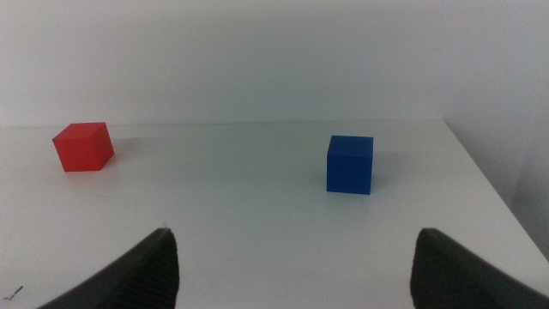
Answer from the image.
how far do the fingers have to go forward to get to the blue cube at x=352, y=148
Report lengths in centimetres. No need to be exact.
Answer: Roughly 32 centimetres.
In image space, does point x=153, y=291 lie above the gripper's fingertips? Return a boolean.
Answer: False.
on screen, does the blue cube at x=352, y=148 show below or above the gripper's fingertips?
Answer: Above.
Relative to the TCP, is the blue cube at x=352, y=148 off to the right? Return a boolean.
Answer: True
